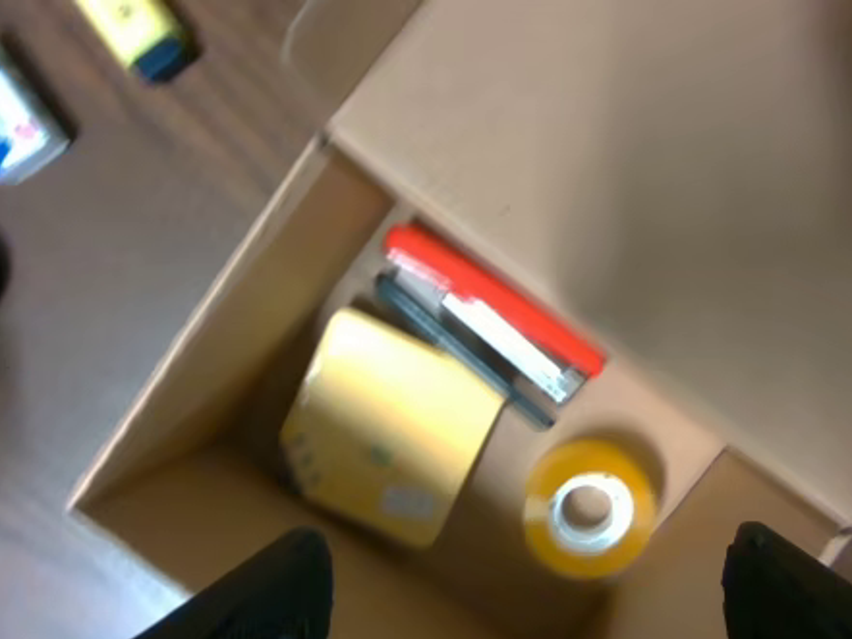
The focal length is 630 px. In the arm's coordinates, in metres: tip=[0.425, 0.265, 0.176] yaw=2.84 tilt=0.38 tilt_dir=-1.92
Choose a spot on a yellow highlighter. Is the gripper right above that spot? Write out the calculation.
Yellow highlighter: pixel (149, 31)
Going straight down, the gripper lands at: (513, 407)
Offset right in the image ~ -0.147 m
Offset up in the image ~ 0.150 m
Image right, in the arm's axes = (cos(yaw), sin(yaw)) = (cos(2.84), sin(2.84)) = (-0.955, 0.297)
Image up, in the arm's axes = (-sin(yaw), cos(yaw)) = (-0.297, -0.955)
Move = offset right * image right + offset up * image up = -0.147 * (-0.955, 0.297) + 0.150 * (-0.297, -0.955) = (0.096, -0.187) m
Target = tip + move = (0.425, 0.265) + (0.096, -0.187) = (0.521, 0.078) m
Distance to move = sqrt(0.096**2 + (-0.187)**2) = 0.210 m
Lined up (within 0.02 m)? 0.210 >= 0.02, so no
